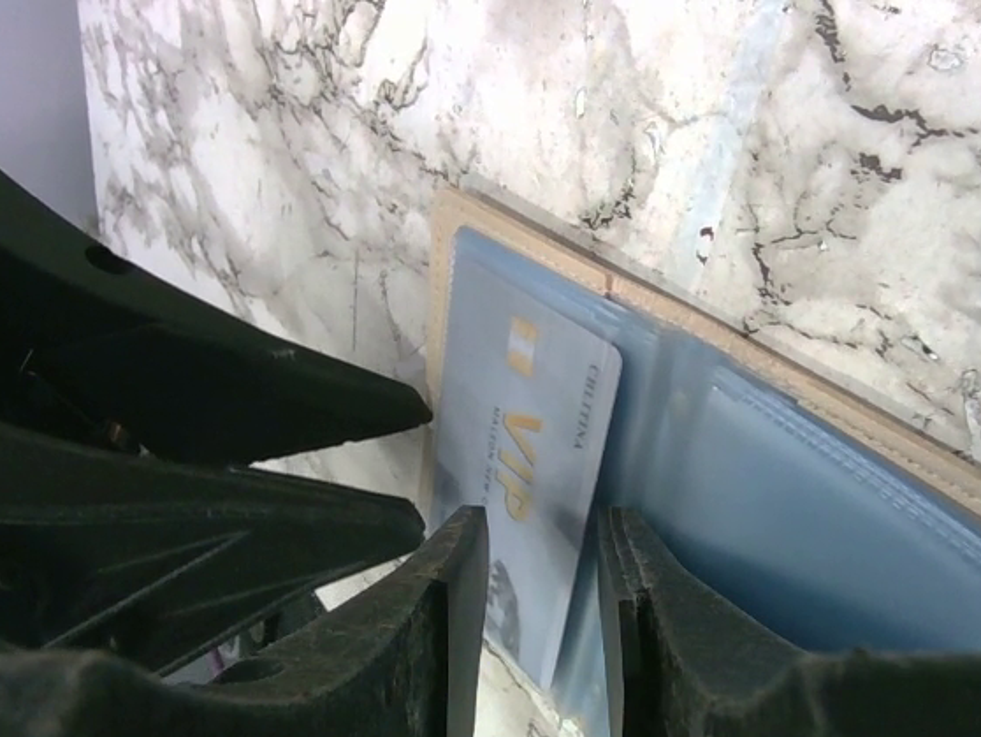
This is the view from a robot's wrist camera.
<question>Distance of the grey VIP credit card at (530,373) from the lens, in centimetres? Number only.</question>
<answer>16.4</answer>
